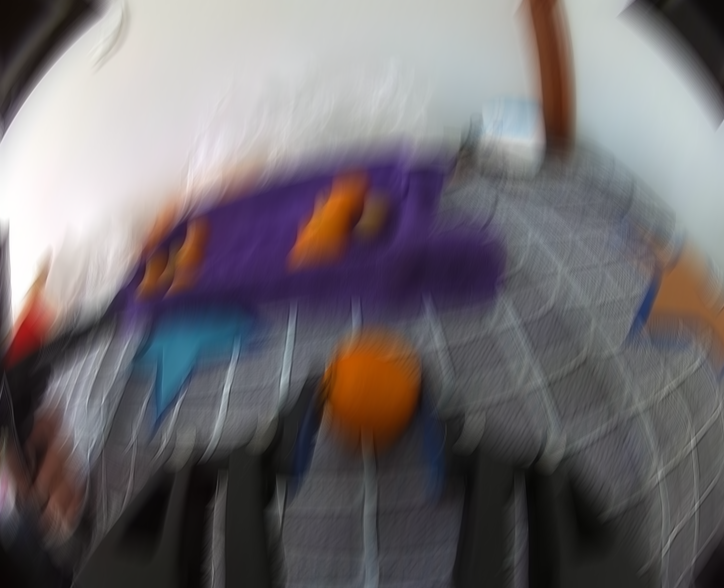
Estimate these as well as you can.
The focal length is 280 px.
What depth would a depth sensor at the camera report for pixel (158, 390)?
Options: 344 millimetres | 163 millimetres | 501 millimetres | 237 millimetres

163 millimetres

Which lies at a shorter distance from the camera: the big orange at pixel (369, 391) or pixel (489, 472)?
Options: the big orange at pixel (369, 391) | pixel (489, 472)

pixel (489, 472)

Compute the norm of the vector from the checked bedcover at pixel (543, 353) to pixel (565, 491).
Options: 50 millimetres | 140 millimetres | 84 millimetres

84 millimetres

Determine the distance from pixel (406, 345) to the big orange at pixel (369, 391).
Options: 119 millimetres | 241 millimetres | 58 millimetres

58 millimetres

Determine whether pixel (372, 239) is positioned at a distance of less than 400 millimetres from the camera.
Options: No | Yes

Yes

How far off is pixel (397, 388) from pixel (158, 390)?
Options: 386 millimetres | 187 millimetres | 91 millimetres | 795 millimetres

187 millimetres

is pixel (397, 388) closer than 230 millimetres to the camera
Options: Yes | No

Yes

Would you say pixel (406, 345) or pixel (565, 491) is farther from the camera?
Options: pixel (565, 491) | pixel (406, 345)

pixel (406, 345)

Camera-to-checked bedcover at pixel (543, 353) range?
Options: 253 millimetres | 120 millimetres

120 millimetres

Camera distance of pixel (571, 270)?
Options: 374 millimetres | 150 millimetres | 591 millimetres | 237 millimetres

150 millimetres

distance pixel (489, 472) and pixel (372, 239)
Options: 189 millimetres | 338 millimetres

189 millimetres

